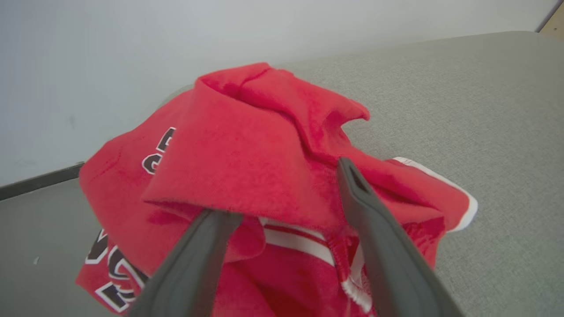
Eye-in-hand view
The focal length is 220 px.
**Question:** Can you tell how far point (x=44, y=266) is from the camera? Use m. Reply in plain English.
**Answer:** The depth is 0.444 metres.

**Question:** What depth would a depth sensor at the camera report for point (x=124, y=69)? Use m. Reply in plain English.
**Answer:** Roughly 0.492 metres from the viewpoint.

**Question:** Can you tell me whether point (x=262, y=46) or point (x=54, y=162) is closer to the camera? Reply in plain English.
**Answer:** Point (x=262, y=46).

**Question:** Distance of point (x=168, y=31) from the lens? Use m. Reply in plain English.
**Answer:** Close to 0.457 metres.

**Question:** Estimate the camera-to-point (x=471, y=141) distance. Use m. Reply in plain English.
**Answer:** Its depth is about 0.212 metres.

